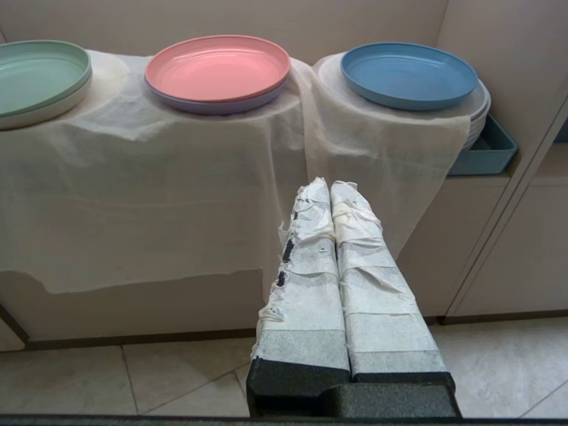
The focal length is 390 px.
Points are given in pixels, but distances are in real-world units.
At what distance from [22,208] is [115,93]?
0.186 meters

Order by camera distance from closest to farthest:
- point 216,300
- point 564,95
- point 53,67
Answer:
point 564,95 → point 53,67 → point 216,300

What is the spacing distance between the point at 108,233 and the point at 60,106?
0.539 feet

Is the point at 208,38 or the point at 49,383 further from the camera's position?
the point at 49,383

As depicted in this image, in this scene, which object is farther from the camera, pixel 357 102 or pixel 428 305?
pixel 428 305

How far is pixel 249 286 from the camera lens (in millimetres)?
665

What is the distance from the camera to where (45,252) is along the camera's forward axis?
1.662 feet

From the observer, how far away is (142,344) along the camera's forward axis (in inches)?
30.81

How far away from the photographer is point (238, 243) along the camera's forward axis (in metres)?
0.527

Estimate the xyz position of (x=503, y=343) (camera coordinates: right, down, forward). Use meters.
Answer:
(0.460, 0.274, 0.781)

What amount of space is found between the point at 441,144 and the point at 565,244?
352 mm

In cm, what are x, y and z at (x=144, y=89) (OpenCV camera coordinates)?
(-18.6, -16.4, 51.9)

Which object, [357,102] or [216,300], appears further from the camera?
[216,300]

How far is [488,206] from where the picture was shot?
566mm

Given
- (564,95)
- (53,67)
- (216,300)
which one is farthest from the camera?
(216,300)

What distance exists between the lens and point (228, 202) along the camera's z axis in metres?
0.497

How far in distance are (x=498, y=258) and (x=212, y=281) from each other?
0.495m

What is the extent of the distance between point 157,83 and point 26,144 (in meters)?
0.171

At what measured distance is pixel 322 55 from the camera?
74.2cm

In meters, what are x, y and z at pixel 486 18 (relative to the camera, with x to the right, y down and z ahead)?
(0.314, -0.301, 0.584)

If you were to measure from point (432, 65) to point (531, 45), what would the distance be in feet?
0.476

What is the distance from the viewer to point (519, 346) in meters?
0.778

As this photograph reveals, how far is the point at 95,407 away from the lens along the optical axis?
0.701 m
